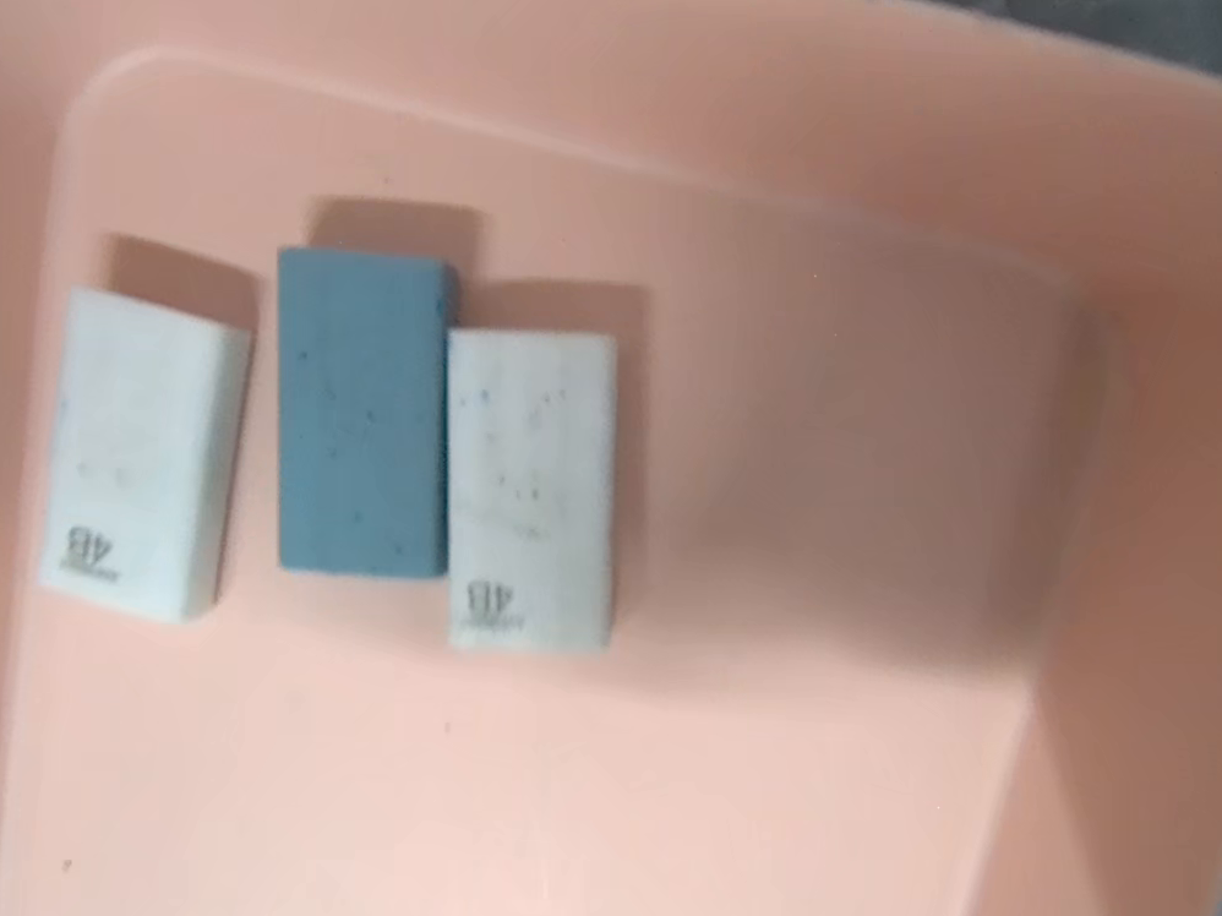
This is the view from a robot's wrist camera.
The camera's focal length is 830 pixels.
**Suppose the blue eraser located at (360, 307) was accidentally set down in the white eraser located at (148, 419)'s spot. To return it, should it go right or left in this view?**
right

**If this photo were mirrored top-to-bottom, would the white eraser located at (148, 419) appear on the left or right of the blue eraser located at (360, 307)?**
left

